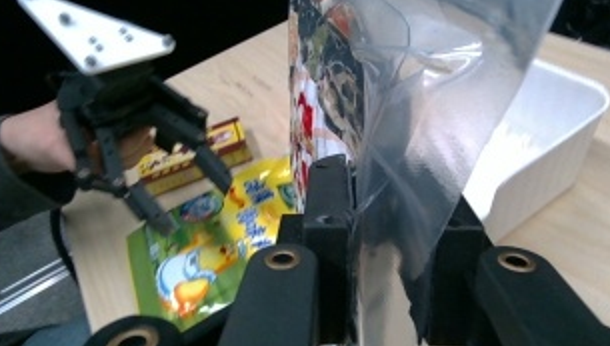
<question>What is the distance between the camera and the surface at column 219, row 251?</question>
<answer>37.5 centimeters.</answer>
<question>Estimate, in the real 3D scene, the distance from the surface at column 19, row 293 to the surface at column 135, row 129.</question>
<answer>124.3 centimeters.</answer>
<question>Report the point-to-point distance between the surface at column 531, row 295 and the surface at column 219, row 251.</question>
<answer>33.5 centimeters.</answer>
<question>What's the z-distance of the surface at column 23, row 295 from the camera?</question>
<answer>130.2 centimeters.</answer>
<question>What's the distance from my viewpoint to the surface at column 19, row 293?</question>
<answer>131.1 centimeters.</answer>
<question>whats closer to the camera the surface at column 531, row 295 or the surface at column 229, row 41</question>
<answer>The surface at column 531, row 295.</answer>
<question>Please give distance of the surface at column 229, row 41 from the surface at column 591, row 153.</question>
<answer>106.9 centimeters.</answer>
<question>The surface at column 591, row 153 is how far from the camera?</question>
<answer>38.1 centimeters.</answer>
